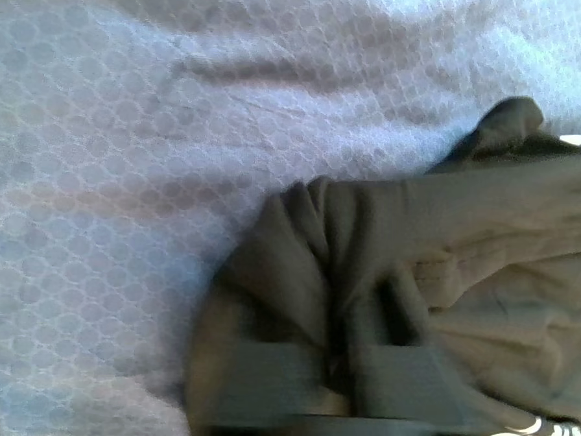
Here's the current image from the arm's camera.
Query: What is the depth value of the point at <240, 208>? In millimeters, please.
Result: The depth is 164 mm.
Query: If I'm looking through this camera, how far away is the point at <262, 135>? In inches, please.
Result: Around 6.6 in.
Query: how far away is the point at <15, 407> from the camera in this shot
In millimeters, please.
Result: About 140 mm.
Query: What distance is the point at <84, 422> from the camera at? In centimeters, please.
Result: Depth: 14.9 cm.
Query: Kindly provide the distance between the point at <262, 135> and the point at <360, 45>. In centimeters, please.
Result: It comes to 5.8 cm.
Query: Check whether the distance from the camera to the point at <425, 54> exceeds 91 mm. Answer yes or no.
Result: yes
